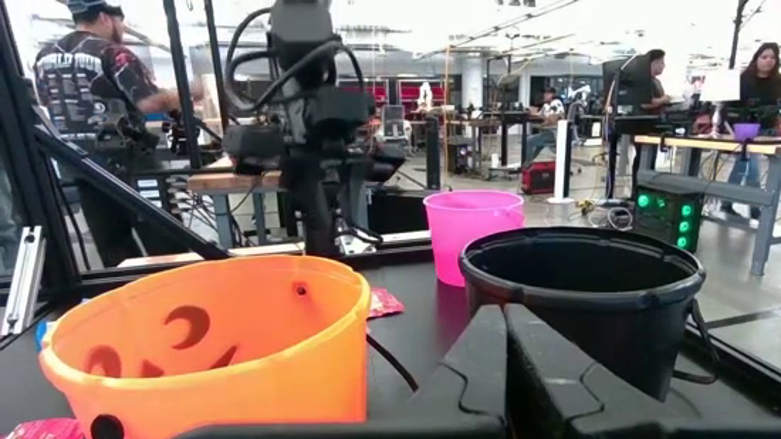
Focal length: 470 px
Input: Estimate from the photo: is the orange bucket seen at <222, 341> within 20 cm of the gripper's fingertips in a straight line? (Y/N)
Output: N
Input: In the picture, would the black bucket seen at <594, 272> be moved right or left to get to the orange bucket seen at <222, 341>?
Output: Left
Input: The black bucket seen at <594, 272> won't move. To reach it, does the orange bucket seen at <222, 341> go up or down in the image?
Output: Up
